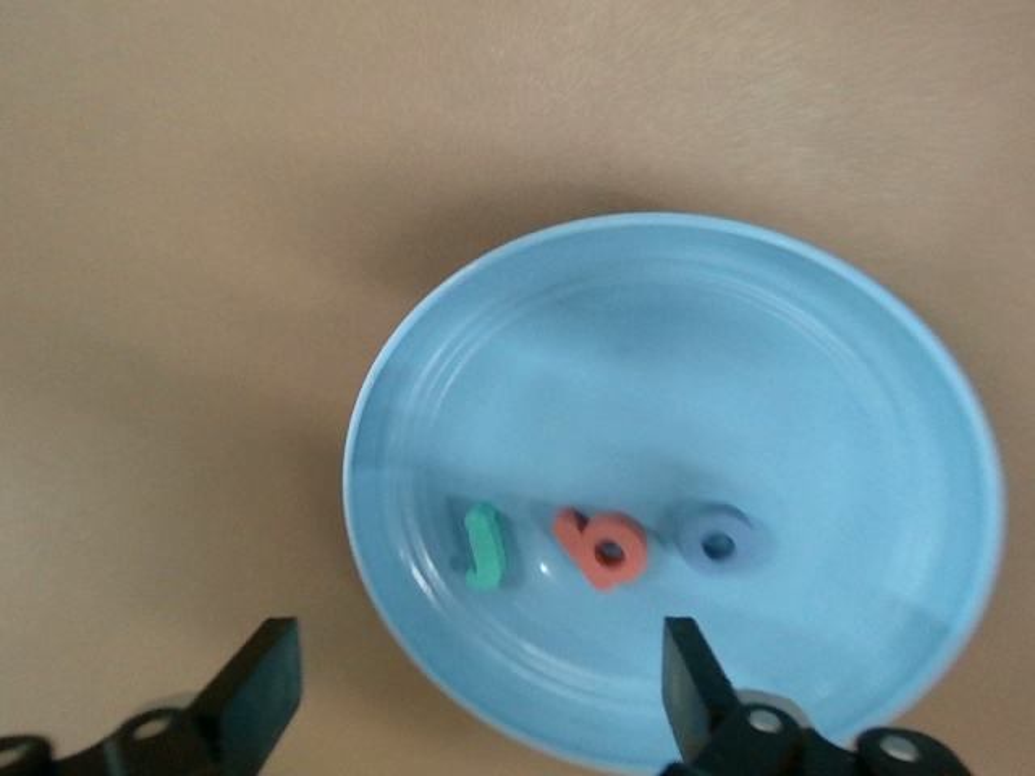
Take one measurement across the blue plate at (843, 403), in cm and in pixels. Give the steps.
Actual size ≈ 19.3 cm
Edges: (349, 539), (991, 437)
Size in the image = sqrt((991 - 349)^2 + (539 - 437)^2) = 650 px
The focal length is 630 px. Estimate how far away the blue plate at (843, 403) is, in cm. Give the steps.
Depth = focal length * actual size / size in the image = 630 * 19.3 / 650 = 18.7 cm
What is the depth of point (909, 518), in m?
0.191
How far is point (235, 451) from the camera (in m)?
0.239
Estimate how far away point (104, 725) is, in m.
0.310
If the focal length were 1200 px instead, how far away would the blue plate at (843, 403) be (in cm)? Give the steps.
Depth = focal length * actual size / size in the image = 1200 * 19.3 / 650 = 35.6 cm
